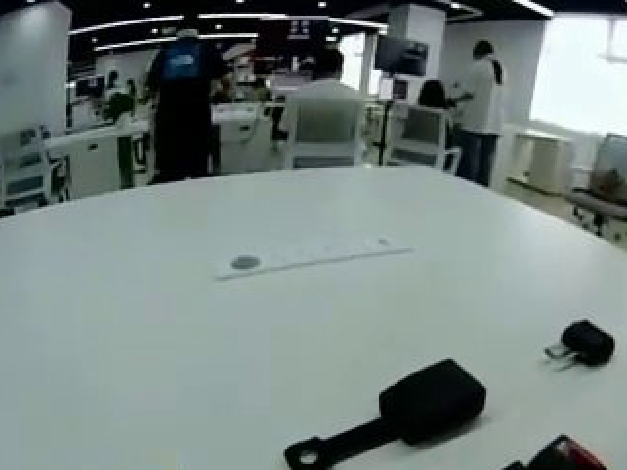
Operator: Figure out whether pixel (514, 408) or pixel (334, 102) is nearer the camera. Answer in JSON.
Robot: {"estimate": "pixel (514, 408)"}
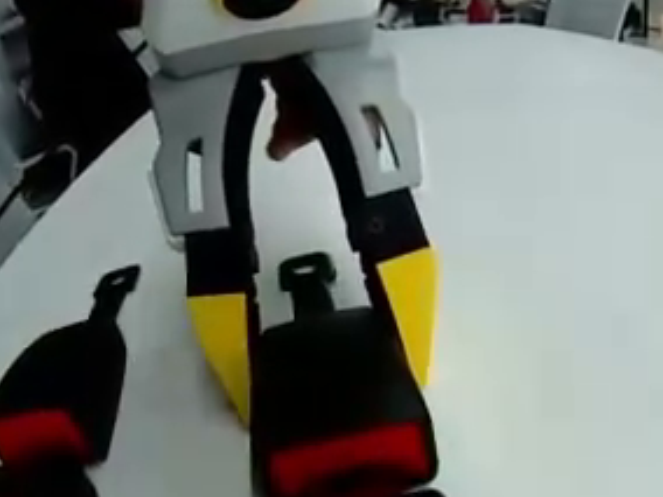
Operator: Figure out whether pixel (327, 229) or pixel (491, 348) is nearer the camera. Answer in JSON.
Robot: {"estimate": "pixel (491, 348)"}
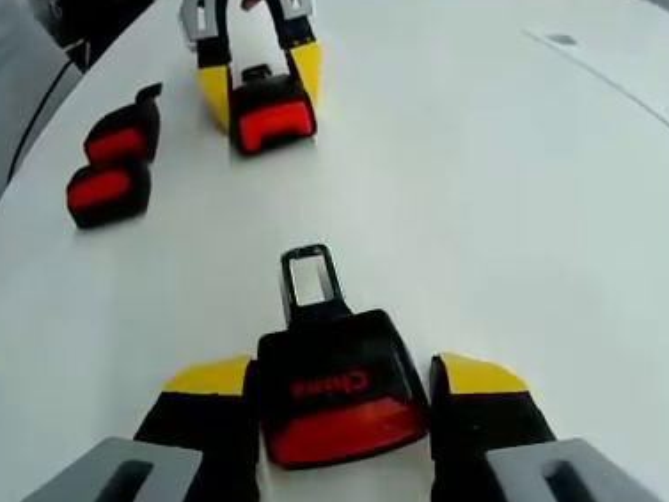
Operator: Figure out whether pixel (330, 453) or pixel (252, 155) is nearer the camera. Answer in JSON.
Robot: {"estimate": "pixel (330, 453)"}
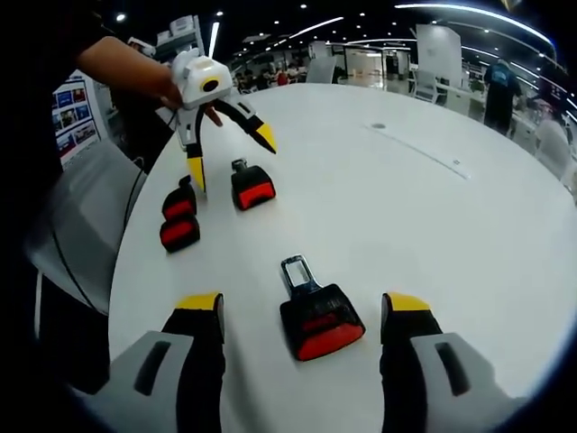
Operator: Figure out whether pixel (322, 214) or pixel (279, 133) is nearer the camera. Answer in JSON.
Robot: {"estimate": "pixel (322, 214)"}
